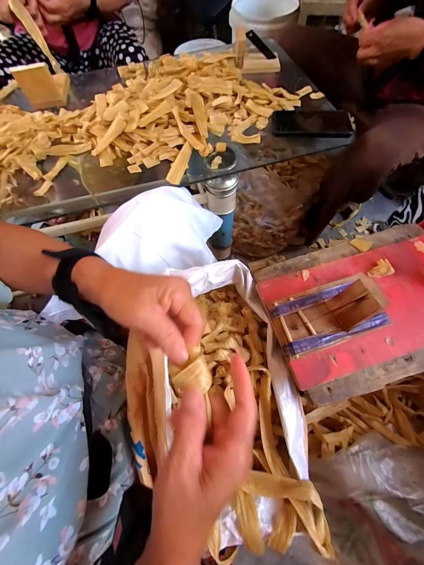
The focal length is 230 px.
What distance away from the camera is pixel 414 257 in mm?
390

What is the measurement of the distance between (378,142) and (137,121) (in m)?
0.511

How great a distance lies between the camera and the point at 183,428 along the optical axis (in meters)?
0.176

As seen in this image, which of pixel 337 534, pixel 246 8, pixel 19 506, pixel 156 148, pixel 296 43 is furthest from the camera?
pixel 246 8

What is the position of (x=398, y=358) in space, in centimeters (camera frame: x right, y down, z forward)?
(27.5, 11.1, 33.9)

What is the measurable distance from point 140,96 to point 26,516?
66.8 cm

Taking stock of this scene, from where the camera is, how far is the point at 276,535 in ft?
0.939

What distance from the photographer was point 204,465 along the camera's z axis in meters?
0.169

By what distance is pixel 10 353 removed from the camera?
21.4cm

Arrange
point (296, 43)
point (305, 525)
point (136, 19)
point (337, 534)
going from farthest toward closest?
1. point (136, 19)
2. point (296, 43)
3. point (337, 534)
4. point (305, 525)

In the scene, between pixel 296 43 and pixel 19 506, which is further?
pixel 296 43

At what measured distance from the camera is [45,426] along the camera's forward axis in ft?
0.755

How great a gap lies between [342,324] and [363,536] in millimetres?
582

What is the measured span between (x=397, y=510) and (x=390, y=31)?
99.3 centimetres

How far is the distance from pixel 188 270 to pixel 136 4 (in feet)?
4.888

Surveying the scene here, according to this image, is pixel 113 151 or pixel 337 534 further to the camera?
pixel 337 534

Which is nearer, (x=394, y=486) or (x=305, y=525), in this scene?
(x=305, y=525)

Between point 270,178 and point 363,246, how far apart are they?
1.356 ft

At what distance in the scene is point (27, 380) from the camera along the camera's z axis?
8.90 inches

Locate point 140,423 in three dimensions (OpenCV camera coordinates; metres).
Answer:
(-0.091, 0.181, 0.295)

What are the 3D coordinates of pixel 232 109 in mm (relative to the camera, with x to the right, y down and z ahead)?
(46, -389, 519)

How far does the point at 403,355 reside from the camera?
0.336 m

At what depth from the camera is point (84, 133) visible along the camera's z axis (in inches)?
19.36
